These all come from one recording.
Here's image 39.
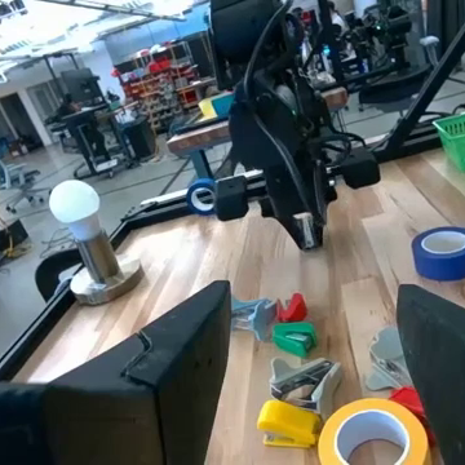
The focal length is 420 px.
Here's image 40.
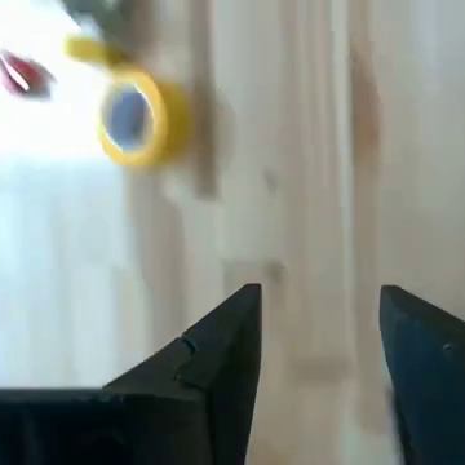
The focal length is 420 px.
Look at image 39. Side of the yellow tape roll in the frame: right.
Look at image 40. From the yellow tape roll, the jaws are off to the right as seen in the photo.
